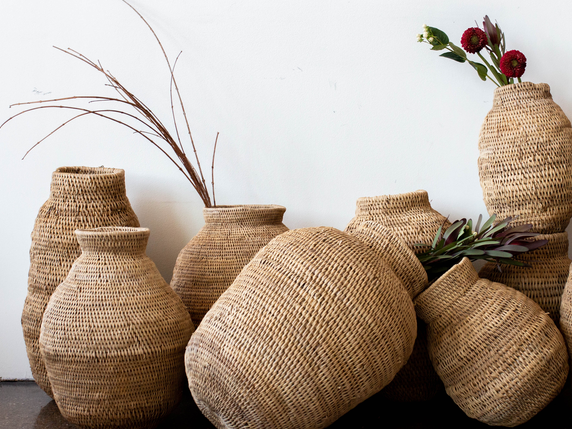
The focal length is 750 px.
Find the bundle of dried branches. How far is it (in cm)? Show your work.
Pixel: (138, 118)
Edges: (55, 47), (213, 169)
Span in pixels = sqrt((213 - 55)**2 + (169 - 47)**2) = 200 px
Actual span ~ 37.8 cm
Distance = focal length * actual span / span in pixels = 750 * 37.8 / 200 = 141.7 cm
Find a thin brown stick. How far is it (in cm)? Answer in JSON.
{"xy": [171, 73], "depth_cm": 141.6}
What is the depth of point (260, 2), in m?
1.399
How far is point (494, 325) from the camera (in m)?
1.129
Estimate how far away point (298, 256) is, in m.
1.094
